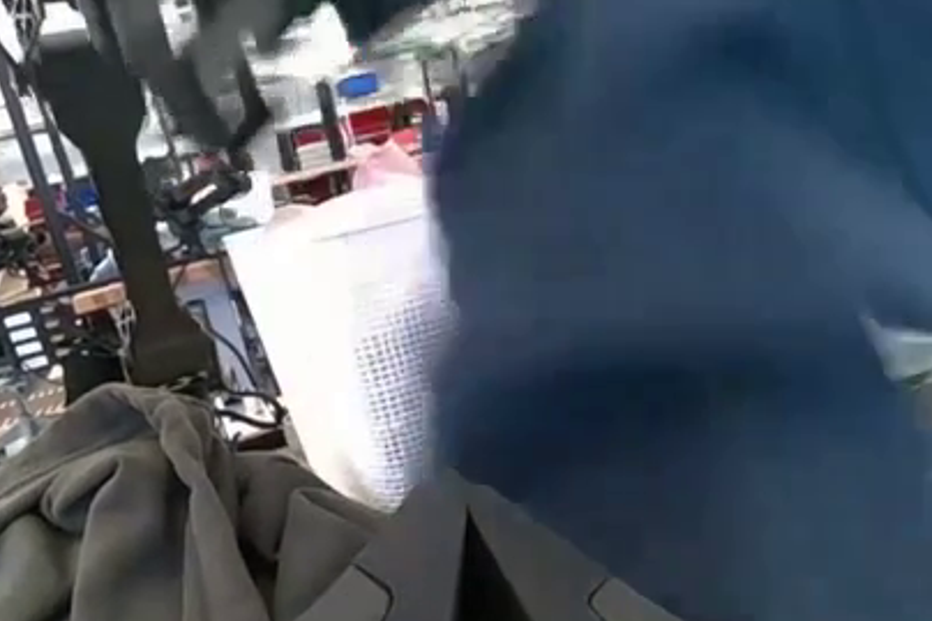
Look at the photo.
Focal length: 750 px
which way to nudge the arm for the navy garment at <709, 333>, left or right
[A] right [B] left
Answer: A
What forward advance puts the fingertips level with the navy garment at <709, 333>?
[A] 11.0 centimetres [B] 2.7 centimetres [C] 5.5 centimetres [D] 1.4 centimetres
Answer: C
